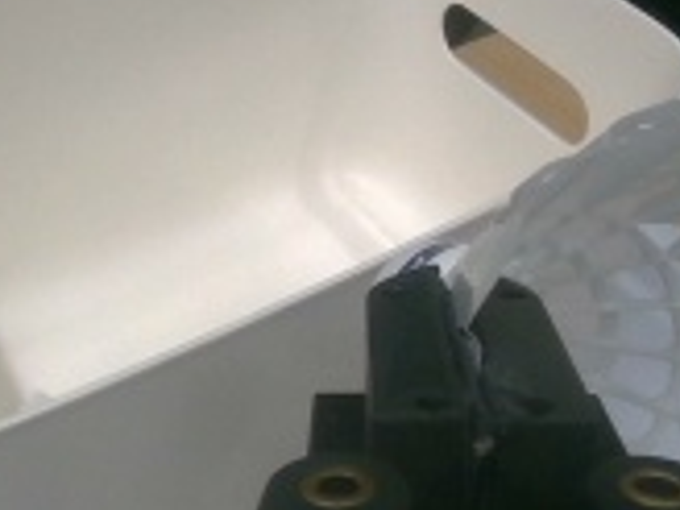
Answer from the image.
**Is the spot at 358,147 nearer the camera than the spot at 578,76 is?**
No.

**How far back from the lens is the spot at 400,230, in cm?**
The spot at 400,230 lies at roughly 41.4 cm from the camera.

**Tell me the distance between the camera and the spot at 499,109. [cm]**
Looking through the camera, the spot at 499,109 is about 35.0 cm away.

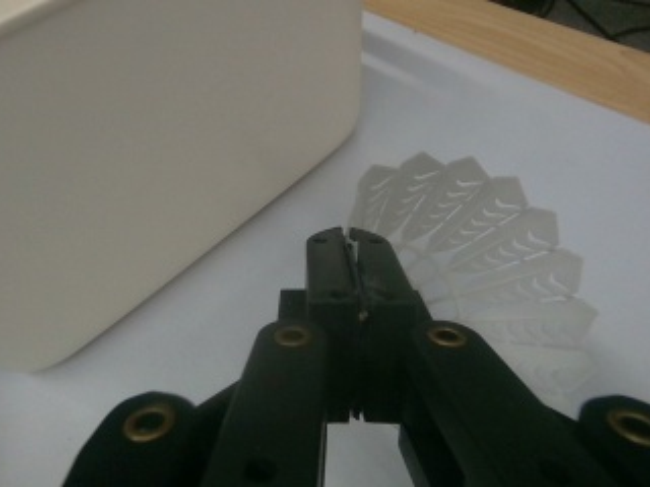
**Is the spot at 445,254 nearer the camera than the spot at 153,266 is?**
Yes.

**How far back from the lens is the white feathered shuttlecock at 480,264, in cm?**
The white feathered shuttlecock at 480,264 lies at roughly 16.7 cm from the camera.

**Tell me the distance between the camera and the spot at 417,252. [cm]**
Looking through the camera, the spot at 417,252 is about 17.3 cm away.

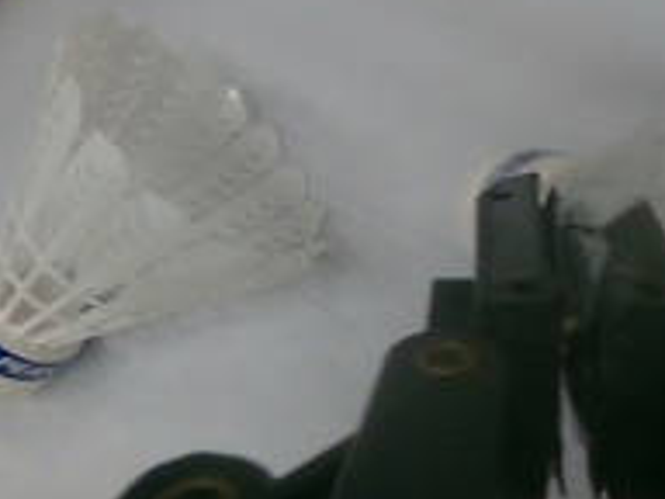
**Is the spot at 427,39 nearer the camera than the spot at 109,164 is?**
No.

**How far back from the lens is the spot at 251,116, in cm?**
The spot at 251,116 lies at roughly 18.8 cm from the camera.

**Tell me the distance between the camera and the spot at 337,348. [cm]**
Looking through the camera, the spot at 337,348 is about 16.0 cm away.

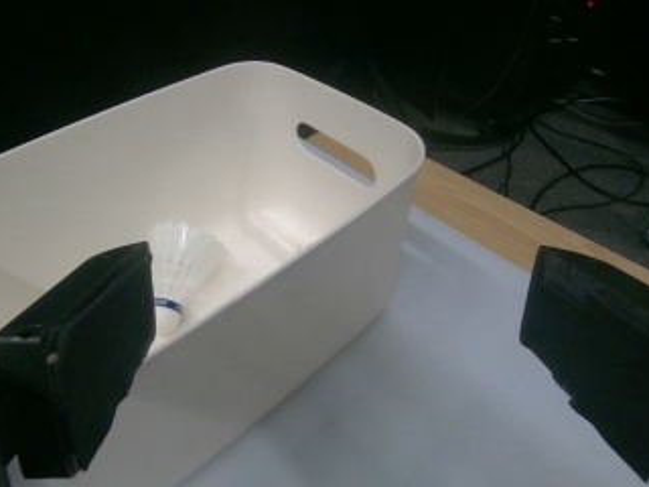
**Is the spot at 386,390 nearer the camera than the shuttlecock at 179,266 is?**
Yes.

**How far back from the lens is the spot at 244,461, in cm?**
The spot at 244,461 lies at roughly 27.3 cm from the camera.

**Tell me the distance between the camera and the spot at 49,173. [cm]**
Looking through the camera, the spot at 49,173 is about 27.4 cm away.

